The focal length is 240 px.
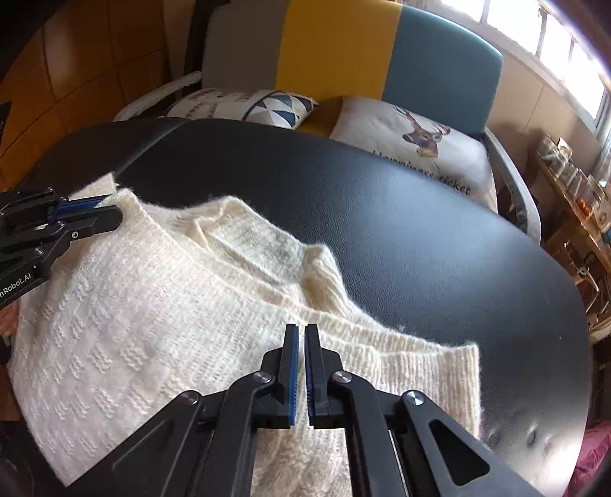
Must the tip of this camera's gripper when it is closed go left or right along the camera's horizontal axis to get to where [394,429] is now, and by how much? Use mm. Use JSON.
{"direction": "right", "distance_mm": 31}

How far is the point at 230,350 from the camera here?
126mm

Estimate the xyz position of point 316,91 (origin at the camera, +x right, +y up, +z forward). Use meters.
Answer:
(0.052, 0.598, 0.640)

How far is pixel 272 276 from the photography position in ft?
0.562

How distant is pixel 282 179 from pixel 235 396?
23.6 centimetres

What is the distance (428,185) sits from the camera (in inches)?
10.80

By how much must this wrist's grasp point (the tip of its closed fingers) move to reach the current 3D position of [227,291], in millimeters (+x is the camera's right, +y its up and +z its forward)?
(-50, 20, 21)

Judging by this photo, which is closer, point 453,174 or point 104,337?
point 104,337

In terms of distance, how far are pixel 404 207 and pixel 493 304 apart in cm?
15.1

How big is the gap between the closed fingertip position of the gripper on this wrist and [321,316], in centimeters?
2.7

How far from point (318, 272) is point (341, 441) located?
0.376 ft

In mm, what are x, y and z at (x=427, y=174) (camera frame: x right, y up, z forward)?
(316, 229, 491)

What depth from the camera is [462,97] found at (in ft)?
1.532

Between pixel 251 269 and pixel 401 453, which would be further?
pixel 251 269

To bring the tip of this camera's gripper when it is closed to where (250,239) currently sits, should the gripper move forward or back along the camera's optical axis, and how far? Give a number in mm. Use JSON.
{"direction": "forward", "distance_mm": 60}

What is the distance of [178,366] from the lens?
0.111 meters

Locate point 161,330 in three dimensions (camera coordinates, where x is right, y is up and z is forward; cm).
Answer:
(-8.3, -3.8, 11.9)

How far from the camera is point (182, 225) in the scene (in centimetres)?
18.1

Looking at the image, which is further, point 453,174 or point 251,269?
point 453,174

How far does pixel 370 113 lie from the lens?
52.1 centimetres

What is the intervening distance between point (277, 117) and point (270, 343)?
615mm

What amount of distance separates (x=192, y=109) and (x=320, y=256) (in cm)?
71.0

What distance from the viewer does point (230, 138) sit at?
0.304 m

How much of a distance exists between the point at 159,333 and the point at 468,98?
914 millimetres

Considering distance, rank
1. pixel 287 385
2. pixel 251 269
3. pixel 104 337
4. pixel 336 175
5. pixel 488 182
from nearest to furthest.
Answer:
pixel 287 385 < pixel 104 337 < pixel 251 269 < pixel 336 175 < pixel 488 182

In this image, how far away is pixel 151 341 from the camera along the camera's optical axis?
11.4 cm

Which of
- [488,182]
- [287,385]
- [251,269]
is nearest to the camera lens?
[287,385]
